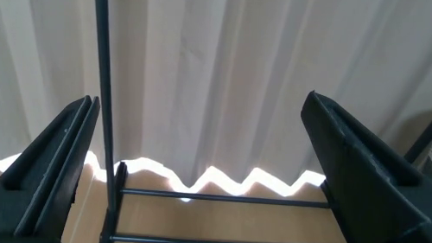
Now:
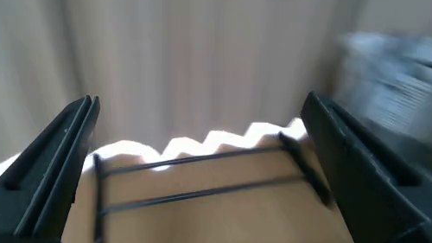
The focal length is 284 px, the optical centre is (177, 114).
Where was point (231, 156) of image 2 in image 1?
[270, 203]
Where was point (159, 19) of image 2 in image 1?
[222, 40]
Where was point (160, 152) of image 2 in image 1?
[188, 183]
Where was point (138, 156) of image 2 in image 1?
[164, 178]
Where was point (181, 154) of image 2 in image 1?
[215, 190]
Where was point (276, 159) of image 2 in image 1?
[318, 219]
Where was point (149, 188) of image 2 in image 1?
[168, 221]
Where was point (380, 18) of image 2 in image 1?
out of view
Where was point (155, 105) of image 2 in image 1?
[194, 132]
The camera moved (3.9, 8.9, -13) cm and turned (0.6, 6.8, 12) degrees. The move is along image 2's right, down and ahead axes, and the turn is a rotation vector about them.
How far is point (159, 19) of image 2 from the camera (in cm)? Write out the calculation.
In image 1: (222, 40)
Lens distortion: small
Corrected for the turn = (222, 40) rotated by (-0.6, -6.8, -12) degrees = (172, 40)
Shift in y = 40 - 19 = 21 px
Pixels from centre = 40 - 114 = -74 px
Depth = (focal length * move down - pixels from centre * move ahead) / shift = (284 * 8.9 - (-74) * (-13)) / 21 = (2527.6 - 962) / 21 = 1565.6 / 21 = 74.6 cm
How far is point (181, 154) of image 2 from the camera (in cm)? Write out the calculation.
In image 1: (215, 190)
Lens distortion: small
Corrected for the turn = (215, 190) rotated by (-0.6, -6.8, -12) degrees = (196, 186)
Shift in y = 186 - 154 = 32 px
Pixels from centre = 186 - 114 = 72 px
Depth = (focal length * move down - pixels from centre * move ahead) / shift = (284 * 8.9 - 72 * (-13)) / 32 = (2527.6 - (-936)) / 32 = 3463.6 / 32 = 108.2 cm
